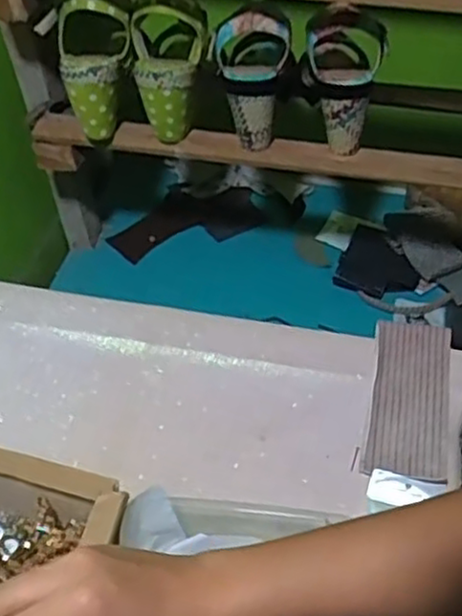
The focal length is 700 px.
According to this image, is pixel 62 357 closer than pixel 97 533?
No

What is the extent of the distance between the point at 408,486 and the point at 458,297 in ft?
1.392

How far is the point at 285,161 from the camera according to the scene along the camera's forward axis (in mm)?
825

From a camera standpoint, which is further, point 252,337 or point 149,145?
point 149,145

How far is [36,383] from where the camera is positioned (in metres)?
0.742

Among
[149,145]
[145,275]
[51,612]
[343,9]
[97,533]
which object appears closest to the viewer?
[51,612]

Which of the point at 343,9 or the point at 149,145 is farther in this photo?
the point at 149,145

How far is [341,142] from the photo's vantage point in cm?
80.3

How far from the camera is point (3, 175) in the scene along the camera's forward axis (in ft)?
3.203

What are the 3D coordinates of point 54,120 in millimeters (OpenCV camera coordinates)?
(-212, -225, 889)

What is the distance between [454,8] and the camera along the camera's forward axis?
671 millimetres

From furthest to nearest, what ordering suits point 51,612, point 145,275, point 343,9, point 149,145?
point 145,275, point 149,145, point 343,9, point 51,612

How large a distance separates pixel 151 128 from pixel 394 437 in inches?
17.88

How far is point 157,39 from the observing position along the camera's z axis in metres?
0.934

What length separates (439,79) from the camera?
94.6cm

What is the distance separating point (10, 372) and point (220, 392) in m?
0.221

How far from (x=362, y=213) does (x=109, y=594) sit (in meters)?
0.960

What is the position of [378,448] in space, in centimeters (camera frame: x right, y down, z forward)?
(14.4, 13.7, 66.6)

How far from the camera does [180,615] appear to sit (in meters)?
0.351

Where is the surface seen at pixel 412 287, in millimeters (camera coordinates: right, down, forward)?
(262, -30, 999)

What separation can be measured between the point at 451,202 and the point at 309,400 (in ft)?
1.689

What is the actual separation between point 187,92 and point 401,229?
425 mm

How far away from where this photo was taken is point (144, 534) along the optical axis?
581 millimetres
